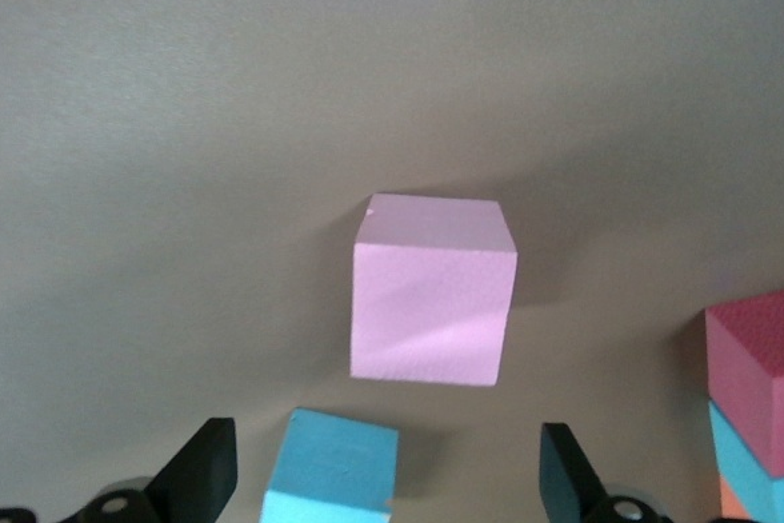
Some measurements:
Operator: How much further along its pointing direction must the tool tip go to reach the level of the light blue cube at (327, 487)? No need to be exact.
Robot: 9 centimeters.
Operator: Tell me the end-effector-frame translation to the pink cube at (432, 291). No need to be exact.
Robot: Right 1 centimeter, up 4 centimeters and forward 4 centimeters.
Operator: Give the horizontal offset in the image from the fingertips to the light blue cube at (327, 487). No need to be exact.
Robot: Left 4 centimeters.
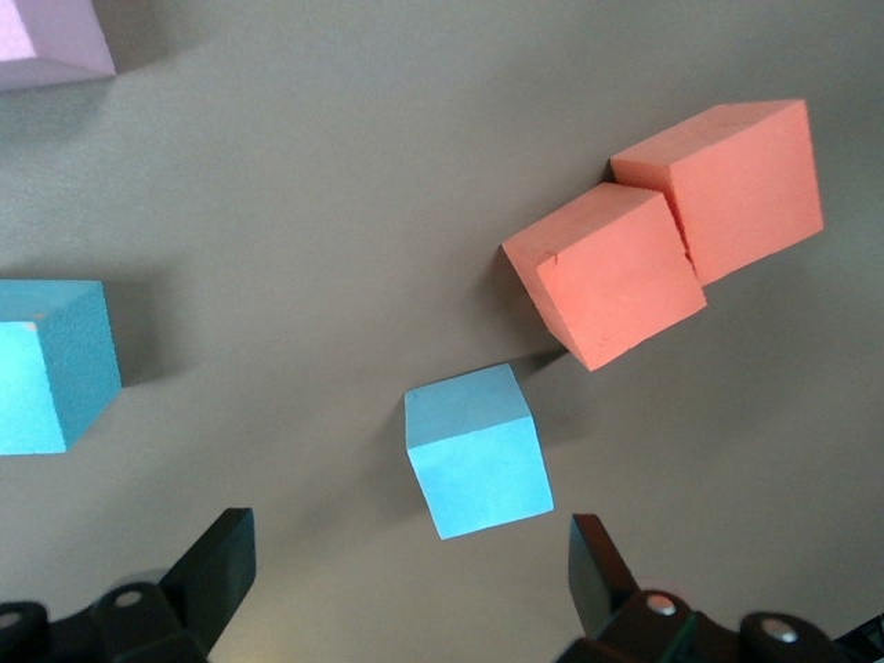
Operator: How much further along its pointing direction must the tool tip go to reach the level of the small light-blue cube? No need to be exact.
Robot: 9 centimeters.
